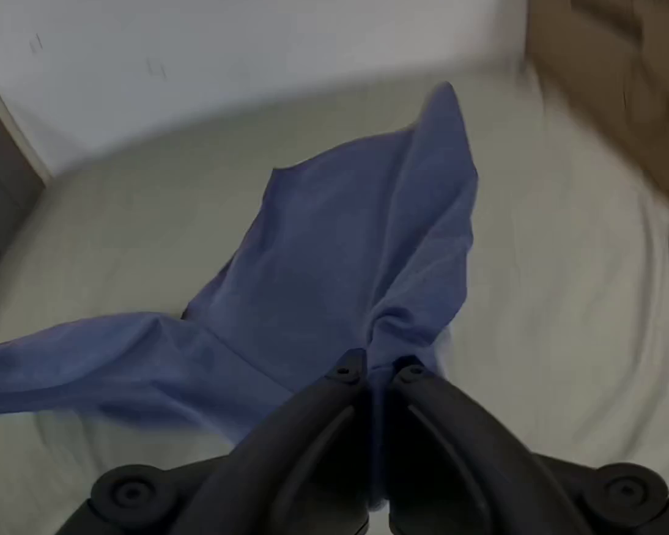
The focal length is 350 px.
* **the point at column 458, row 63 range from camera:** 28 inches.
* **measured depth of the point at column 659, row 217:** 13 inches.
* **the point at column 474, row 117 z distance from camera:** 22 inches.
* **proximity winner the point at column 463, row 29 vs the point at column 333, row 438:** The point at column 333, row 438.
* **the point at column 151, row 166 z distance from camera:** 28 inches.
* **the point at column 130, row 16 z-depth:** 23 inches.
